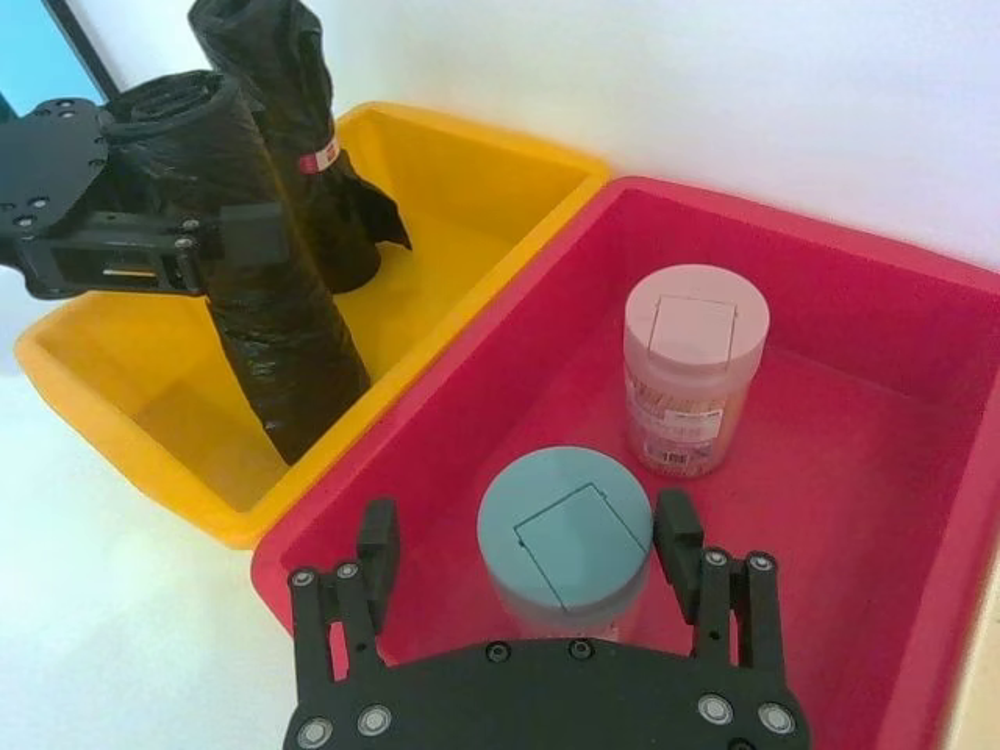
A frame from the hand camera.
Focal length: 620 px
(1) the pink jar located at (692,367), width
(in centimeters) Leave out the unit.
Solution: 4.7
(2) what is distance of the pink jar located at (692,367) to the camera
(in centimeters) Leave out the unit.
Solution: 20.5
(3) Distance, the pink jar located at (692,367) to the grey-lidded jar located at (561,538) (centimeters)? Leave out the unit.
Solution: 7.6
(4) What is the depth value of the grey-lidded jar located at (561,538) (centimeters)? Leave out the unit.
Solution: 16.9
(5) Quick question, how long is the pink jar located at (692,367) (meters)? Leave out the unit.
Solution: 0.086
